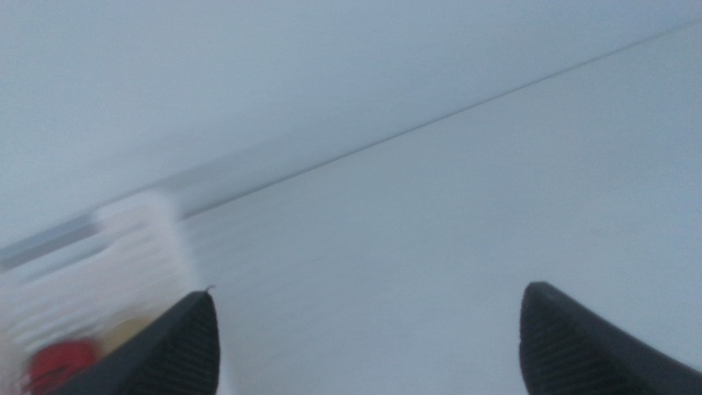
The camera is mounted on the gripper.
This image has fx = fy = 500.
**In terms of depth, which comes first from the camera: the spot at pixel column 400, row 113 or the dustbin at column 144, row 237? Use a full sentence.**
Of the spot at pixel column 400, row 113 and the dustbin at column 144, row 237, the shallower in depth is the dustbin at column 144, row 237.

**How far into the scene is the can at column 60, row 362, counting from the camera? Use a full sentence.**
The distance between the lens and the can at column 60, row 362 is 0.429m.

**Compute the depth of the spot at pixel column 85, row 137 in camera coordinates. Use a full sentence.**
The distance between the lens and the spot at pixel column 85, row 137 is 0.435m.

**Check whether the spot at pixel column 257, row 99 lies at a greater depth than the spot at pixel column 199, row 24. Answer yes or no.**
yes

